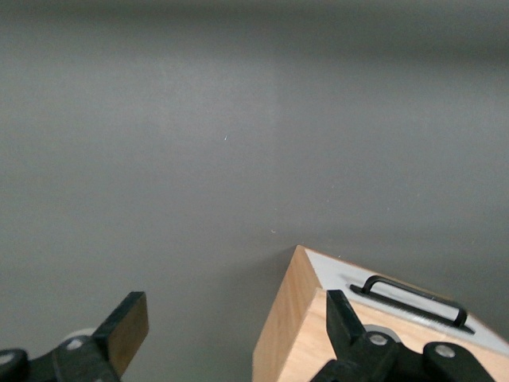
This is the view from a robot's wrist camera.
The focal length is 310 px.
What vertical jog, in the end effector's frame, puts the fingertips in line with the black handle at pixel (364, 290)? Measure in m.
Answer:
The TCP, moving up or down in the gripper's frame to center on the black handle at pixel (364, 290), needs to go 0.109 metres down.
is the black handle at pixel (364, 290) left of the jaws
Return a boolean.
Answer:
false
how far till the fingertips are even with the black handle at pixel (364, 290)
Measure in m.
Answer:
Along the gripper's pointing direction, the black handle at pixel (364, 290) lies ahead of the fingertips by 0.291 metres.
